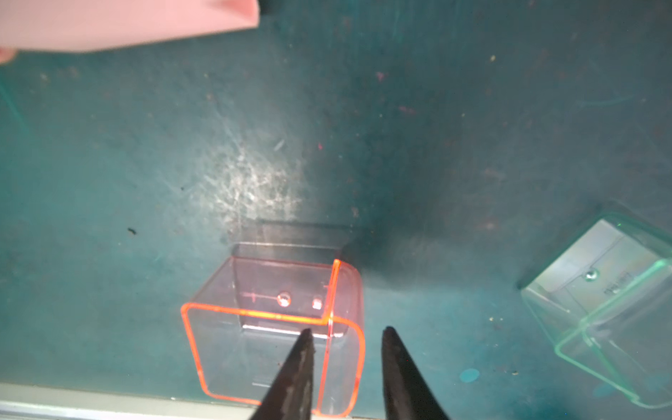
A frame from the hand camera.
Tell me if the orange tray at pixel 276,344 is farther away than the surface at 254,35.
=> Yes.
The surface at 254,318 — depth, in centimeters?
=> The camera is separated from the surface at 254,318 by 11.4 cm.
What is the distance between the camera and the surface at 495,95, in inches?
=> From the viewpoint of this photo, the surface at 495,95 is 2.9 in away.
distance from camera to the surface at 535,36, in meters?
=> From the lens, the surface at 535,36 is about 0.067 m away.
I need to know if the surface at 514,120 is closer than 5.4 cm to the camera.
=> No.
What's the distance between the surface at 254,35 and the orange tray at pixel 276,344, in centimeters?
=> From the surface at 254,35 to the orange tray at pixel 276,344 it is 12.0 cm.
